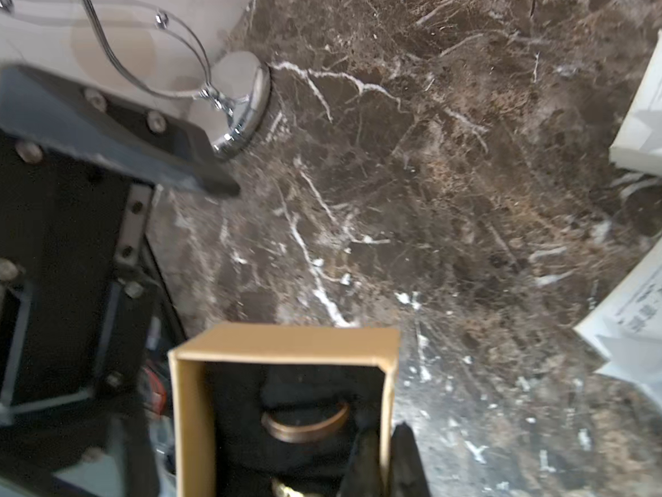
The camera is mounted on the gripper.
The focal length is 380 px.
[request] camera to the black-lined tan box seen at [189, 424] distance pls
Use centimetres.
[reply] ~8.8 cm.
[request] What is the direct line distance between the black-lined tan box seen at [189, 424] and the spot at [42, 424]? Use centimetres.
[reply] ~11.6 cm.
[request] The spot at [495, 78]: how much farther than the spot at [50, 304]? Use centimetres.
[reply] ~12.4 cm.
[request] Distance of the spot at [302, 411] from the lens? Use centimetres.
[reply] ~9.0 cm.
